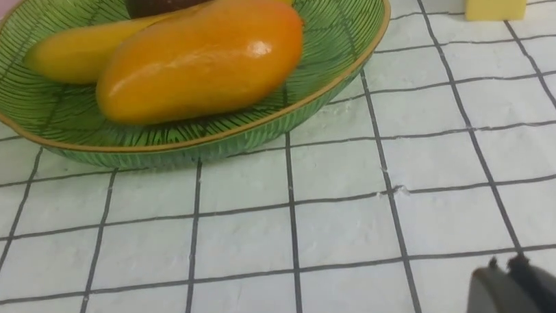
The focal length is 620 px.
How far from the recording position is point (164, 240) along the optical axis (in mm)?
299

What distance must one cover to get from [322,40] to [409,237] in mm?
172

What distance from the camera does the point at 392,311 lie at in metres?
0.254

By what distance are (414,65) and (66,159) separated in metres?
0.212

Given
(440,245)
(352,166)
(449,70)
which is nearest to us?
(440,245)

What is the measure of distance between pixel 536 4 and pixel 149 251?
0.292 m

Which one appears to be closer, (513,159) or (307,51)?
(513,159)

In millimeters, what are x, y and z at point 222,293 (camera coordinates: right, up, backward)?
(-25, -60, -272)

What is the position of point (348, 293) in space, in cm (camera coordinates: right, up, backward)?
(3.0, -5.8, -26.3)

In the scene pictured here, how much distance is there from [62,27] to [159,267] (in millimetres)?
234

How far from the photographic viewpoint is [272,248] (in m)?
0.286

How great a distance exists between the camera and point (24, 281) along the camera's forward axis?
29.2 cm

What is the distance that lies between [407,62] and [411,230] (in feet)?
0.436

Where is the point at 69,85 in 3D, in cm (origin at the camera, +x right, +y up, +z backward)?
(-13.7, 4.6, -40.8)

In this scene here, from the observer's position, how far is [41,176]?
1.134ft

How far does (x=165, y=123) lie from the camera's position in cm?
36.4

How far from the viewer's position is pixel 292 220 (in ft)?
0.975

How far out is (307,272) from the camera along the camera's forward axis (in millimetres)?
274

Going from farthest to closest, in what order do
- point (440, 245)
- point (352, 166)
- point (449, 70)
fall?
point (449, 70) → point (352, 166) → point (440, 245)

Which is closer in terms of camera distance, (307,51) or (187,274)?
(187,274)

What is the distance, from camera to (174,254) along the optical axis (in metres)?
0.291

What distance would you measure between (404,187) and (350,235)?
1.55 inches

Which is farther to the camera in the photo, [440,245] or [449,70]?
[449,70]
